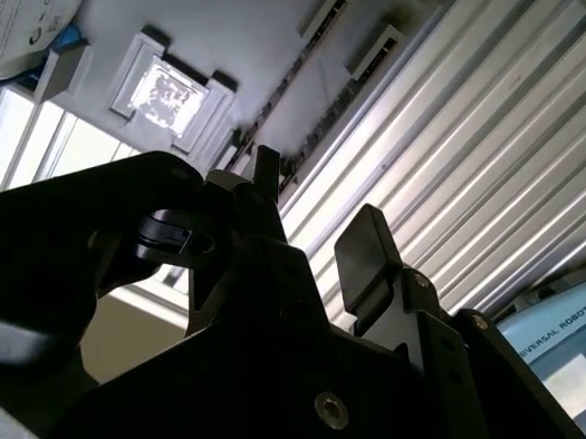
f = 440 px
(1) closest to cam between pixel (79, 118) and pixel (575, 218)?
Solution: pixel (79, 118)
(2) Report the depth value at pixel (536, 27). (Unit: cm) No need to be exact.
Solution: 27 centimetres
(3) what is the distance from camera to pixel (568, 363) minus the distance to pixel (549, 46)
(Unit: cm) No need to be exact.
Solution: 10 centimetres
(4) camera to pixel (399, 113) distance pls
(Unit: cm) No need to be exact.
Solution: 29 centimetres
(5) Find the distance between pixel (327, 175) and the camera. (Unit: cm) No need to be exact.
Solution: 32 centimetres
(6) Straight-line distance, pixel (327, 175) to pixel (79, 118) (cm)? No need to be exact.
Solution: 17 centimetres
